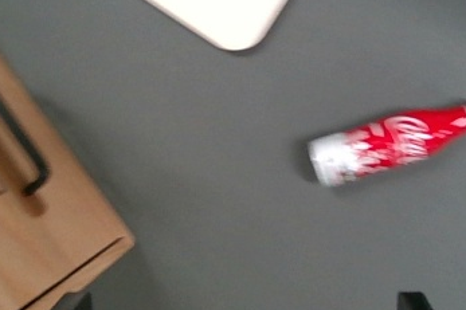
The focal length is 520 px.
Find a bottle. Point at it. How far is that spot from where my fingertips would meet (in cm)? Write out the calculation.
Where the fingertips would meet: at (239, 301), depth ≈ 15.5 cm
Bottle: at (404, 137), depth ≈ 54.2 cm
Forward = object depth - fingertip depth = 54.2 - 15.5 = 38.7 cm
Right of the fingertips ≈ 14.9 cm
Down from the fingertips ≈ -3.9 cm
Straight-line distance = sqrt(forward^2 + right^2 + down^2) = sqrt(38.7^2 + 14.9^2 + (-3.9)^2) = 41.7 cm
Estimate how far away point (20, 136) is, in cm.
48.4
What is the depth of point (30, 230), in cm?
45.5
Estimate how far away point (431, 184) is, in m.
0.582
